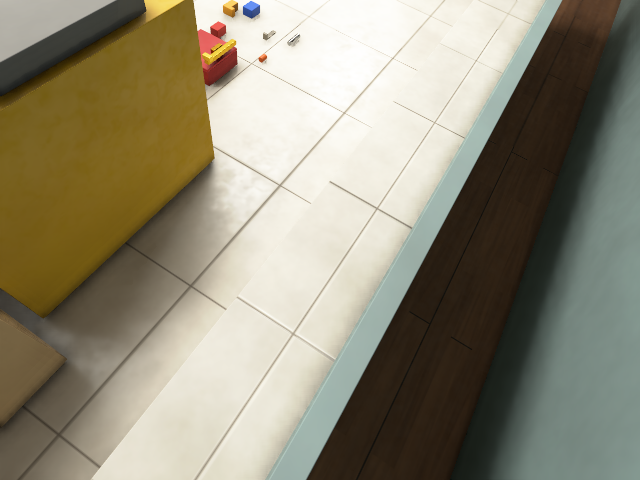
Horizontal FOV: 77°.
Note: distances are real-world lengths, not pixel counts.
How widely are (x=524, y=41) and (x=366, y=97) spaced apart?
456mm

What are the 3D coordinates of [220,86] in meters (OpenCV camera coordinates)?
(-0.303, -0.467, 1.215)

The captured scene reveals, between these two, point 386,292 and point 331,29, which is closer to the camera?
point 386,292

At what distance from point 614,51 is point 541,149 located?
1.136 metres

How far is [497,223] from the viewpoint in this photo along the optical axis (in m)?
2.253

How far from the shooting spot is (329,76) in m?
1.307

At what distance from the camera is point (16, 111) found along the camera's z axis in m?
0.541

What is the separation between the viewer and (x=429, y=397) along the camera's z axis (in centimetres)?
172.2

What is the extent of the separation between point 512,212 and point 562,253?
573 mm

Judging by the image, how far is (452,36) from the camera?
1.305m

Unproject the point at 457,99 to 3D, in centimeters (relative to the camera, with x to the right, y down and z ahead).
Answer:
(39.5, -40.4, 114.8)

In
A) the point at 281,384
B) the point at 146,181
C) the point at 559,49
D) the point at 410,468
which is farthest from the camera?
the point at 559,49

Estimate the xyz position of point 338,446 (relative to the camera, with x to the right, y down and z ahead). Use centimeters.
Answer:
(7.3, 81.6, 157.9)

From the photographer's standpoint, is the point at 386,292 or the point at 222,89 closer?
the point at 386,292

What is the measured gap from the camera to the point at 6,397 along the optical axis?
67.7 cm

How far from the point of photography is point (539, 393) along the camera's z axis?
131.8 cm

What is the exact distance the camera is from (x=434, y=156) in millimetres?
1021

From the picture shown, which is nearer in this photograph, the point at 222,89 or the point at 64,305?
the point at 64,305

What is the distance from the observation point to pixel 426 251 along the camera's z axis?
68.2 cm

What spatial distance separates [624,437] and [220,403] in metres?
0.894

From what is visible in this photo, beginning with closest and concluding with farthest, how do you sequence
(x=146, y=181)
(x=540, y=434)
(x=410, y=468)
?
1. (x=146, y=181)
2. (x=540, y=434)
3. (x=410, y=468)

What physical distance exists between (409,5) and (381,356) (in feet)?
4.815

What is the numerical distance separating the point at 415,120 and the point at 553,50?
295.3cm
